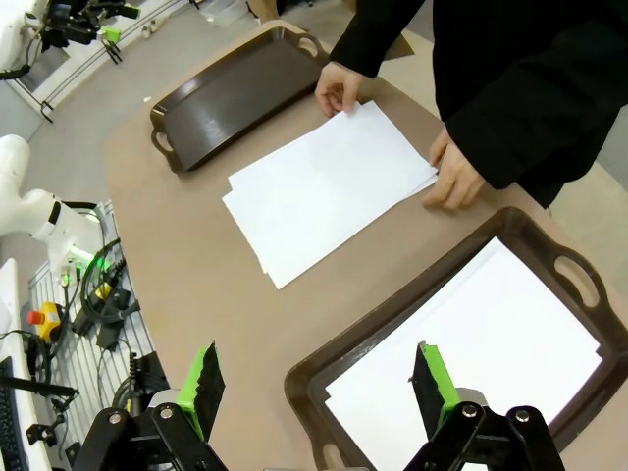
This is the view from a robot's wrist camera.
Query: Where in the image do you see a red button, and how far from the camera (in millimetres)?
Result: [32, 318], 682 millimeters
Query: Does the camera see the surface at [448, 248] at a greater distance than the surface at [45, 344]?
Result: no
